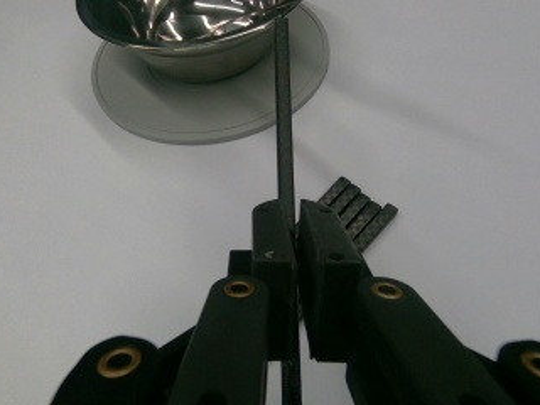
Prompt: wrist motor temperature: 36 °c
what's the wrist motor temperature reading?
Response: the wrist motor is at 36 °c.

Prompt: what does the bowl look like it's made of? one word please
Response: metal

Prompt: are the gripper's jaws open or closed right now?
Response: closed around a thin rod

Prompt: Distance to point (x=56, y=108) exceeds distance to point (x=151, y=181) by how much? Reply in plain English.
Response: 0.033 meters, approximately.

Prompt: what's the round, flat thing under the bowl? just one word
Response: mat

